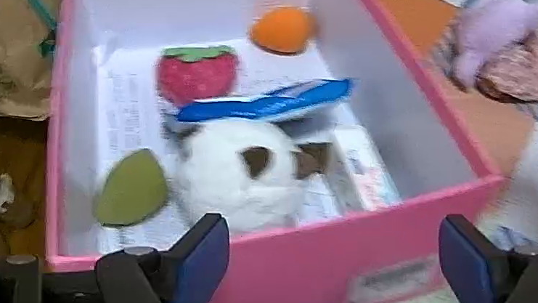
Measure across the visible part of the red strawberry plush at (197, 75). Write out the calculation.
True span ≈ 6.1 cm
Endpoints: (157, 77), (236, 75)
Apparent span = √((236 − 157)² + (77 − 75)²) = 79 px
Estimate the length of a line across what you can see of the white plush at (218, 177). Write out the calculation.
True span ≈ 7.0 cm
Endpoints: (174, 181), (297, 171)
Apparent span = √((297 − 174)² + (181 − 171)²) = 123 px
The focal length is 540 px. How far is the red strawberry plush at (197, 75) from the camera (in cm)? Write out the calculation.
Depth = focal length × true span / apparent span = 540 × 6.1 / 79 = 41.7 cm
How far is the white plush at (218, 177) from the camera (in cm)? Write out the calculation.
Depth = focal length × true span / apparent span = 540 × 7.0 / 123 = 30.7 cm
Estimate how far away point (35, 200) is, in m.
1.08
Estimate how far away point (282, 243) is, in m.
0.21
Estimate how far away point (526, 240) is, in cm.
34.5
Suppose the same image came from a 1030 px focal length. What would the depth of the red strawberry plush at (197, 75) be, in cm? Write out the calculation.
Depth = focal length × true span / apparent span = 1030 × 6.1 / 79 = 79.5 cm
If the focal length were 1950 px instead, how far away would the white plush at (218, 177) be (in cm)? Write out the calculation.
Depth = focal length × true span / apparent span = 1950 × 7.0 / 123 = 111.0 cm
